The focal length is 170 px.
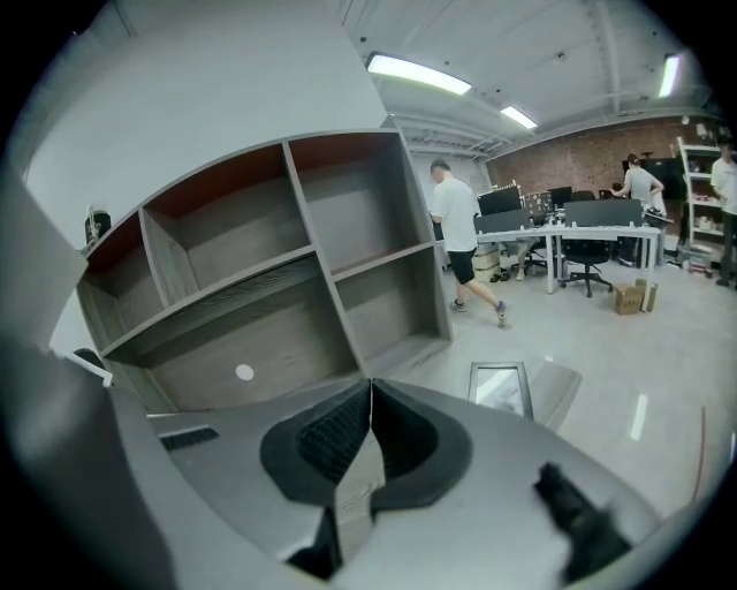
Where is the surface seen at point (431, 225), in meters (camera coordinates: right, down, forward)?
(0.136, -0.164, 0.369)

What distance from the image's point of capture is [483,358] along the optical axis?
35.0cm

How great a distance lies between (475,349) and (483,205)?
97.43 inches

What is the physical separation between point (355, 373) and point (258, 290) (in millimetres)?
322

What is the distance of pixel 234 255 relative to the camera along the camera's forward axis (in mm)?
332

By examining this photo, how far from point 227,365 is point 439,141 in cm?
458.2

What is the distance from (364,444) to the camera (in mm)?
254

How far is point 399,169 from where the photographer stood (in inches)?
14.34

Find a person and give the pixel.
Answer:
(461, 237)

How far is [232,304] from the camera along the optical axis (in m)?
0.343

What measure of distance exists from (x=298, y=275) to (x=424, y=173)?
13.467ft

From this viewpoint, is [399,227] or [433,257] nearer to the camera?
[433,257]

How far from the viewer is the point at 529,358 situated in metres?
0.289

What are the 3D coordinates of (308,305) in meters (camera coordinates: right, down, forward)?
(-0.158, 0.022, 0.420)

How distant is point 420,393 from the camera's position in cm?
8.4

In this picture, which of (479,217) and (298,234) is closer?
(298,234)

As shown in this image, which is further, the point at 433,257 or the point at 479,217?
the point at 479,217

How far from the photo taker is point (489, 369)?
0.303 m
